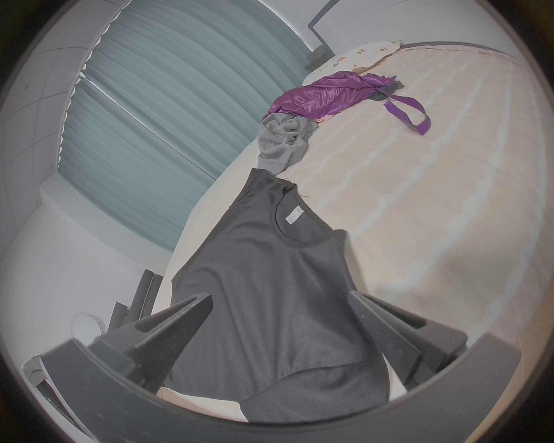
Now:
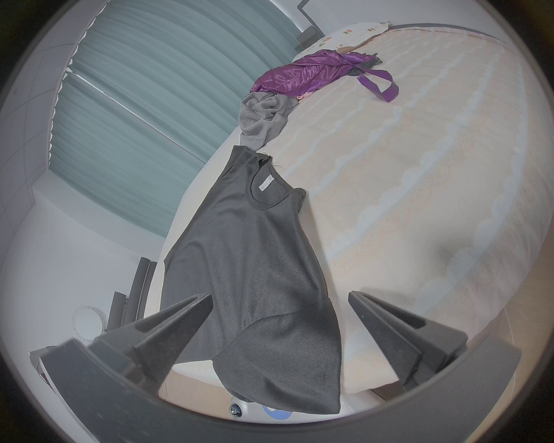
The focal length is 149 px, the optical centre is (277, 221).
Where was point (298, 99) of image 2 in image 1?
[317, 121]
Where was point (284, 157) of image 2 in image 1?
[312, 188]
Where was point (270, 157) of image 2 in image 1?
[295, 185]
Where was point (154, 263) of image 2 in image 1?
[158, 277]
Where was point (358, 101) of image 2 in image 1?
[389, 131]
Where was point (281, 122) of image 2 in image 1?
[303, 147]
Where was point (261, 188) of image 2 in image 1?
[289, 220]
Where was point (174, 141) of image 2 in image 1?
[185, 156]
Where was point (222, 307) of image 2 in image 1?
[250, 350]
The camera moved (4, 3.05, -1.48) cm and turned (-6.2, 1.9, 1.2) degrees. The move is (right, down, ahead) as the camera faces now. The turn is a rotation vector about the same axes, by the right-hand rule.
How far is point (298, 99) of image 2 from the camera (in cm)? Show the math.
Same point in image 1: (317, 121)
Lens distortion: too large to triangulate
Estimated depth ≈ 38.6 cm
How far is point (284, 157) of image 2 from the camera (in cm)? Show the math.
Same point in image 1: (312, 188)
Lens distortion: small
With the camera's turn undone = (312, 188) rotated by (6.2, -1.9, -1.2) degrees = (307, 170)
Shift in x = 307 - 284 = 23 px
Pixels from centre = 307 - 277 = 30 px
Depth = (focal length * move right - pixels from centre * move ahead) / shift = (149 * 4 - 30 * (-1.48)) / 23 = (596 - (-44.4)) / 23 = 640.4 / 23 = 27.8 cm
